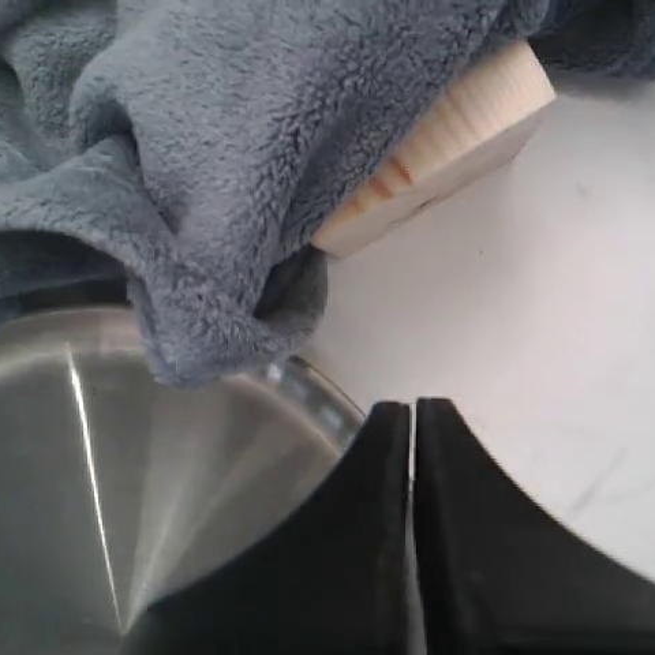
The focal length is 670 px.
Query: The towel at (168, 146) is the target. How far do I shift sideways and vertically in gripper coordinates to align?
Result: 6.1 cm to the left, then 4.8 cm up.
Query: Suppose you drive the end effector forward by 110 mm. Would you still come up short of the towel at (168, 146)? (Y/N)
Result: N.
